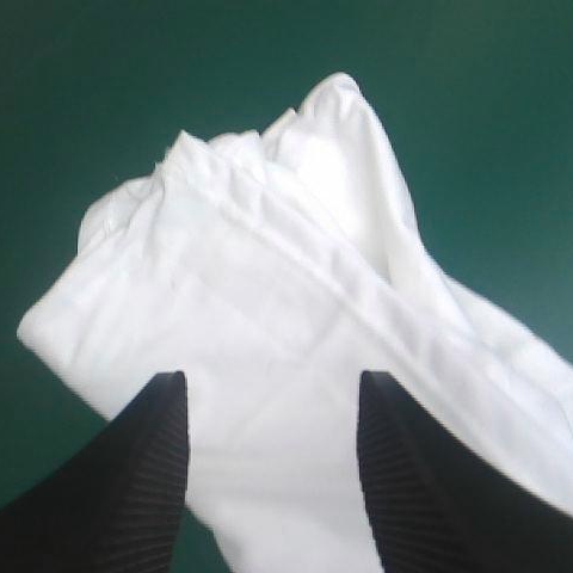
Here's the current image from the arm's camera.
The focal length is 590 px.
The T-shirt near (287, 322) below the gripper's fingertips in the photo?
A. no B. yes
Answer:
A. no
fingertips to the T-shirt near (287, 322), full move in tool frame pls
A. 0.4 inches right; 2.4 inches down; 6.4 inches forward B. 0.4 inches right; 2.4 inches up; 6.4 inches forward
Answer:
A. 0.4 inches right; 2.4 inches down; 6.4 inches forward
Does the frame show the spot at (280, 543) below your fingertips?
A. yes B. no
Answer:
A. yes
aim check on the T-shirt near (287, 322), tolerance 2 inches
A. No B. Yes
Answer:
A. No
